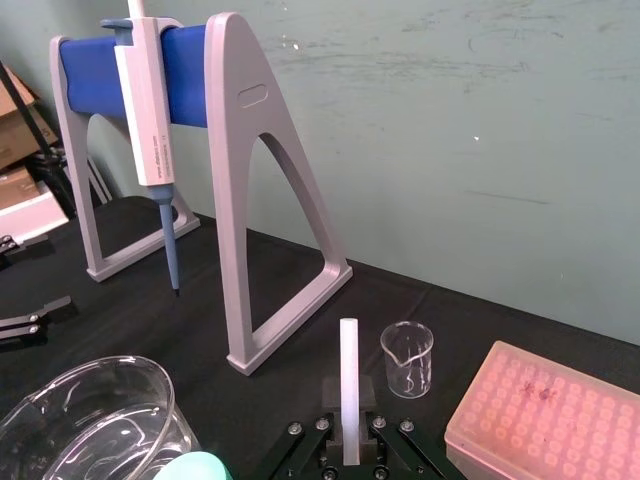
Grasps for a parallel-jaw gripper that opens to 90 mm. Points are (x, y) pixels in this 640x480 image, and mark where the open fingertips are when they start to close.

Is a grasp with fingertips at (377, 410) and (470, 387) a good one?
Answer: No

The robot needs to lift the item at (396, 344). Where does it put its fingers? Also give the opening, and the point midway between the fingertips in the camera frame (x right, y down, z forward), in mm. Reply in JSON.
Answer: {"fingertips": [[369, 365], [446, 366]], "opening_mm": 60, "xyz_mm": [66, 95, 312]}

